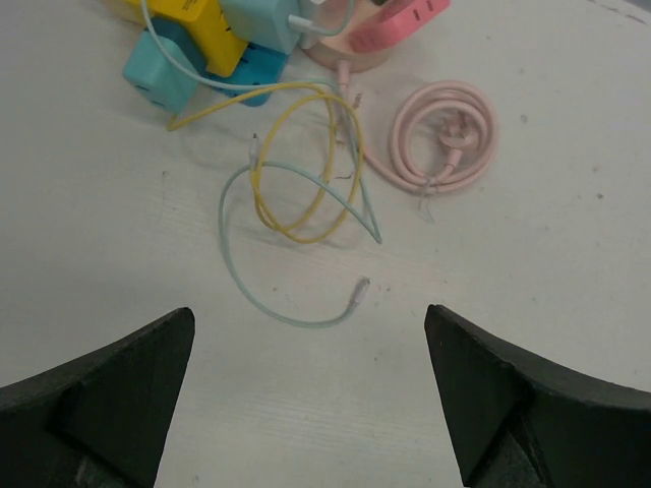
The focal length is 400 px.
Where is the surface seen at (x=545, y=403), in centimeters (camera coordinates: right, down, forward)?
(3.8, 2.8, 7.0)

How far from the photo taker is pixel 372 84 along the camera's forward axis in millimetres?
342

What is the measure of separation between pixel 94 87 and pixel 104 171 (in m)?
0.065

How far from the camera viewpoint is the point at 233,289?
0.310m

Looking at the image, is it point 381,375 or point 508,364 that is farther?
point 381,375

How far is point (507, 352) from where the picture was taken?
9.8cm

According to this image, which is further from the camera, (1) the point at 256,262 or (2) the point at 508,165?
(2) the point at 508,165

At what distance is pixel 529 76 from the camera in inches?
14.72

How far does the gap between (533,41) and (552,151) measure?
0.357 ft

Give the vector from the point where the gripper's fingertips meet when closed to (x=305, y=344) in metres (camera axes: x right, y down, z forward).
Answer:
(-0.013, 0.053, 0.170)

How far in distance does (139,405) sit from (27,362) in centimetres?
24.4

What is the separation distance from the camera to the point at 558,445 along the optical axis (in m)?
0.067

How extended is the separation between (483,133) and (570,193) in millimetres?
126

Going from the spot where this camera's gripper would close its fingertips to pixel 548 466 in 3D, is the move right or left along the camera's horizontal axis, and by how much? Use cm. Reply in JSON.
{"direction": "right", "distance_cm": 4.7}

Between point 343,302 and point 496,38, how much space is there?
286 mm

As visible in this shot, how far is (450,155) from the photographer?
1.085 feet

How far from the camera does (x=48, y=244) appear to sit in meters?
0.286

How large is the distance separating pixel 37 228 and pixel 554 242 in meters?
0.432

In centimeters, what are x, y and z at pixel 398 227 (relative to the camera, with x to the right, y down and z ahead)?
(5.6, -1.7, 34.0)

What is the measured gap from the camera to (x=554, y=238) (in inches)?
14.54

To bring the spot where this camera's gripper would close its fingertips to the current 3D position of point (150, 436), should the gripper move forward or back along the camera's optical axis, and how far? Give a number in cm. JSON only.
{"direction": "back", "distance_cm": 3.7}

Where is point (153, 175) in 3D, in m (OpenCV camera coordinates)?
(-0.138, -0.055, 0.303)

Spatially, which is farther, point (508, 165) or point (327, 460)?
point (508, 165)

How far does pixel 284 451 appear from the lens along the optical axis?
1.018 feet

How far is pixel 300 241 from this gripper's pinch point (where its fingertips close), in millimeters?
173

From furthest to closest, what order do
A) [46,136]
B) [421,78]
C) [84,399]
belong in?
1. [421,78]
2. [46,136]
3. [84,399]

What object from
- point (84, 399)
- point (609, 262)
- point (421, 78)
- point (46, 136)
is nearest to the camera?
point (84, 399)
